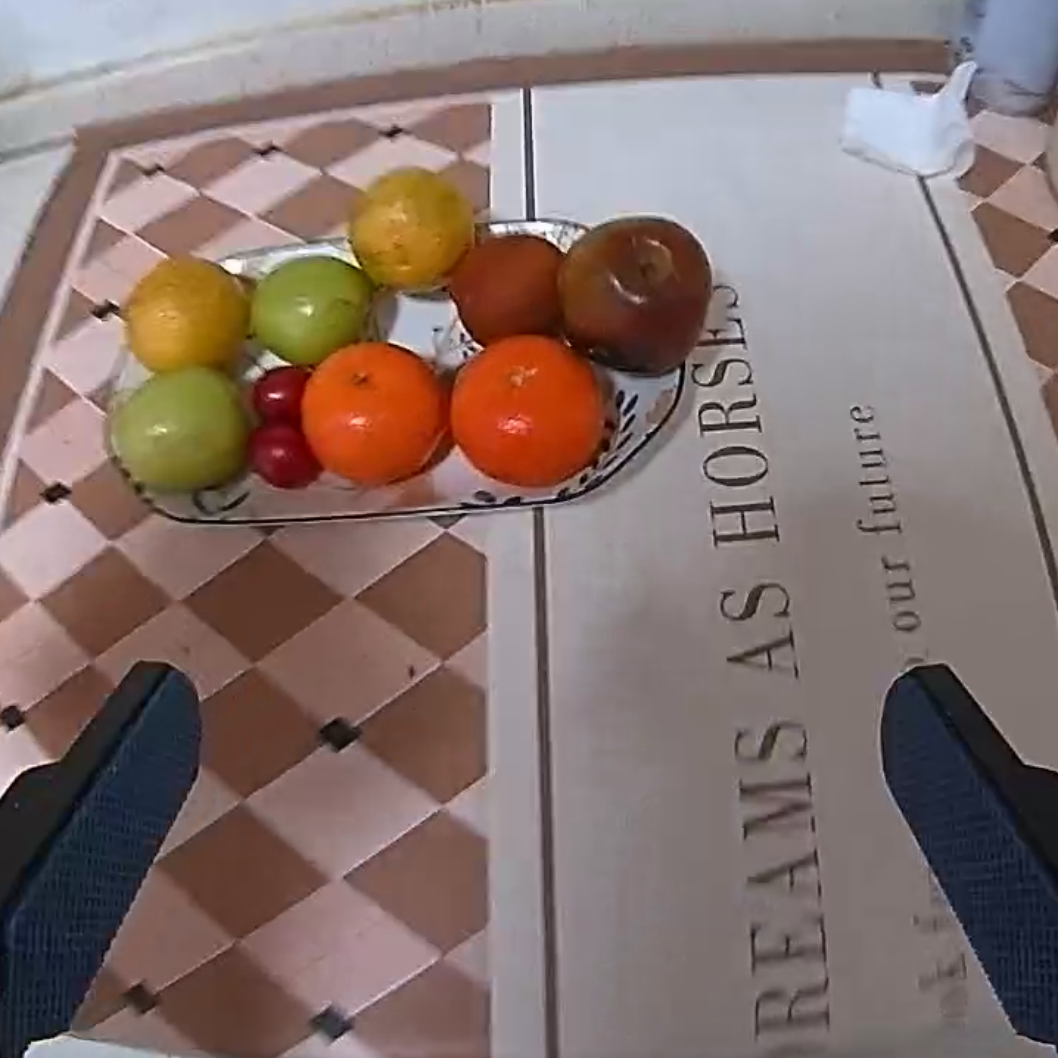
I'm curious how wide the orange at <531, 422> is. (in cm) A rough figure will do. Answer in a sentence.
Measured across, the orange at <531, 422> comes to 6 centimetres.
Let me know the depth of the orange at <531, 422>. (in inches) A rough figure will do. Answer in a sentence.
From the viewpoint of this photo, the orange at <531, 422> is 14 inches away.
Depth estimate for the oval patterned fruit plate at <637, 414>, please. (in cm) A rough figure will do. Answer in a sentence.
Measured from the camera, the oval patterned fruit plate at <637, 414> is 40 centimetres away.
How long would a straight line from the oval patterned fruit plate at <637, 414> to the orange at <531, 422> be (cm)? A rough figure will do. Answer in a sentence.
A straight line from the oval patterned fruit plate at <637, 414> to the orange at <531, 422> would be 6 centimetres long.
